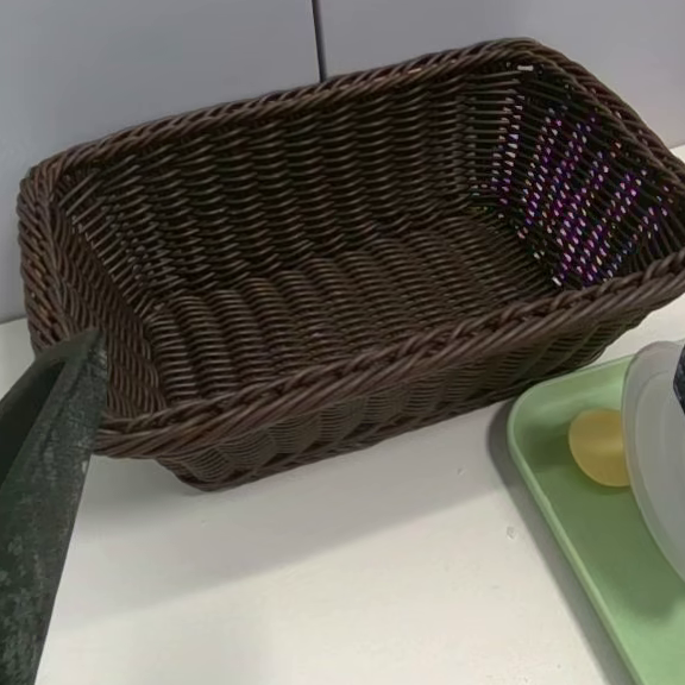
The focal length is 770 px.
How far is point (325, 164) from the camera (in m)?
0.432
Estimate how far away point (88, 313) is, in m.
0.362
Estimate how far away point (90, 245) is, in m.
0.405
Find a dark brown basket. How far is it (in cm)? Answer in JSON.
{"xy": [359, 249], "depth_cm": 46.9}
